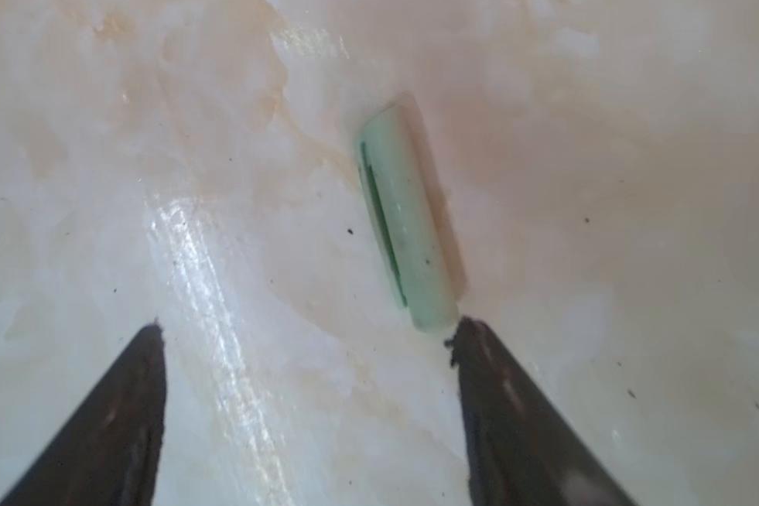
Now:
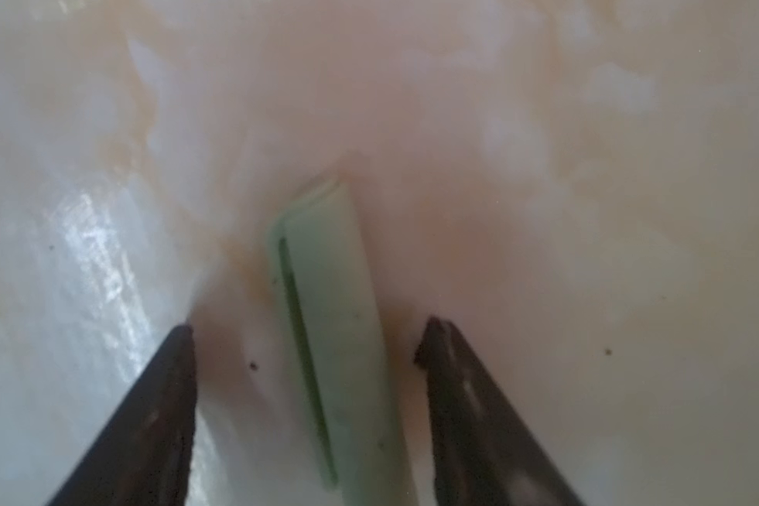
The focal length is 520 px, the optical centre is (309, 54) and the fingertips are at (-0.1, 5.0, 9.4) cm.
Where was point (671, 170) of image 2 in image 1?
[616, 93]
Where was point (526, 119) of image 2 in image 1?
[513, 66]
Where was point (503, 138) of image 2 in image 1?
[499, 78]
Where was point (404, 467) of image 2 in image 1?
[445, 283]
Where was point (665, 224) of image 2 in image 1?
[616, 129]
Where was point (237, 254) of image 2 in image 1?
[337, 159]
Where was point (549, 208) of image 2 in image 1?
[534, 122]
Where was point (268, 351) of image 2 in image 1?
[358, 218]
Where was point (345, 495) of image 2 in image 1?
[410, 306]
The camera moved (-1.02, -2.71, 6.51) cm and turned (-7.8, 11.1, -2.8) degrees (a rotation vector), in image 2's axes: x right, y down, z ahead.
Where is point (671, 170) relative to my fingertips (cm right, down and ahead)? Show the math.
Same point in image 1: (616, 93)
Lens distortion: small
With the camera's turn undone = (616, 93) rotated by (7.8, -11.1, 2.8) degrees = (492, 33)
Shift in x = 492 - 671 = -179 px
Pixels from centre = 492 - 309 = 183 px
Depth = (focal length * move right - pixels from centre * move ahead) / shift = (520 * (-1.02) - 183 * 6.51) / (-179) = (-530.4 - 1191.33) / (-179) = -1721.73 / (-179) = 9.6 cm
Right of the camera = (x - centre x) * depth / focal length = (671 - 309) * 9.6 / 520 = 6.7 cm
Down from the camera = (y - centre y) * depth / focal length = (170 - 54) * 9.6 / 520 = 2.1 cm
Offset = (right, down, depth) - fingertips = (6.7, 2.1, 9.6) - (-0.1, 5.0, 9.4) = (6.8, -2.9, 0.2) cm
Would closing now pinch that exact spot? no
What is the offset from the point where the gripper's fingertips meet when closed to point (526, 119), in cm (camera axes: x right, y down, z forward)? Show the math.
Same point in image 1: (513, 66)
Lens distortion: small
With the camera's turn undone = (513, 66) rotated by (7.8, -11.1, 2.8) degrees = (405, 3)
Shift in x = 405 - 526 = -121 px
Pixels from centre = 405 - 309 = 96 px
Depth = (focal length * move right - pixels from centre * move ahead) / shift = (520 * (-1.02) - 96 * 6.51) / (-121) = (-530.4 - 624.96) / (-121) = -1155.36 / (-121) = 9.5 cm
Right of the camera = (x - centre x) * depth / focal length = (526 - 309) * 9.5 / 520 = 4.0 cm
Down from the camera = (y - centre y) * depth / focal length = (119 - 54) * 9.5 / 520 = 1.2 cm
Offset = (right, down, depth) - fingertips = (4.0, 1.2, 9.5) - (-0.1, 5.0, 9.4) = (4.1, -3.8, 0.1) cm
Would closing now pinch that exact spot? no
